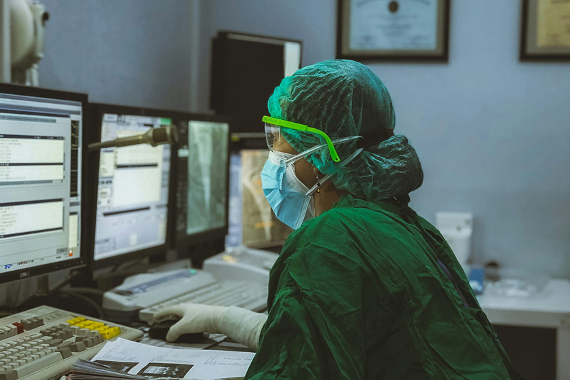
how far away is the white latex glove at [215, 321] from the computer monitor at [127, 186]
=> 43.9cm
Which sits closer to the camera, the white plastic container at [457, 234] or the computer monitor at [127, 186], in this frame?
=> The computer monitor
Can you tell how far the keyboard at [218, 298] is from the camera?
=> 205.1cm
